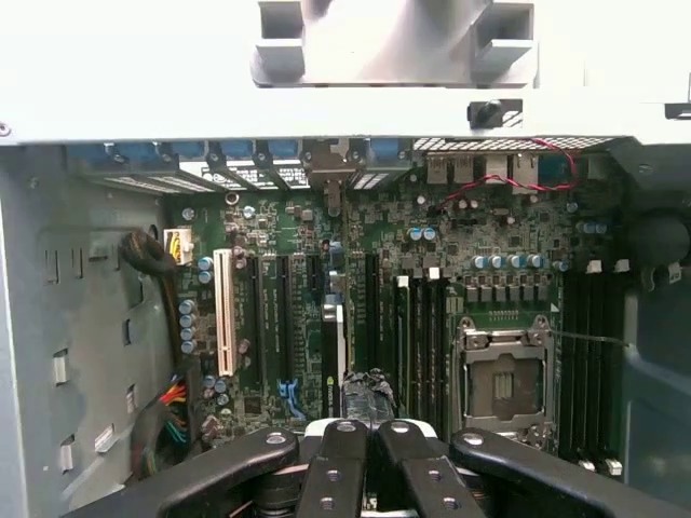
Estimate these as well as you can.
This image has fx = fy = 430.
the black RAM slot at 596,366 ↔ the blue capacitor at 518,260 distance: 10.2 cm
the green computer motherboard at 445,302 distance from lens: 30.0 cm
